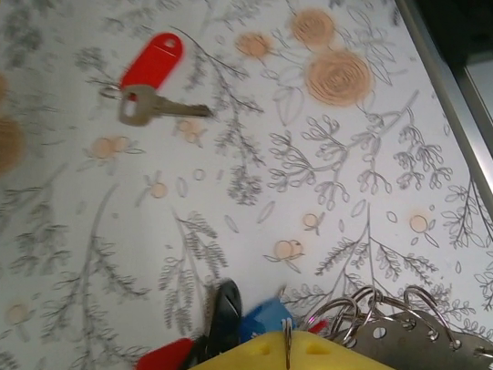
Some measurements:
Operator here: in the gripper camera, should I jog up or down to aim at the red key at pixel [161, 364]?
Answer: Down
How much does the wrist need to advance for the fingertips to be even with the red key at pixel [161, 364]? Measure in cm.
Answer: 4.6 cm
Estimate how far the red key at pixel [161, 364] sits to the left or right of the gripper tips. Measure in cm.
Answer: Left: 5.6 cm
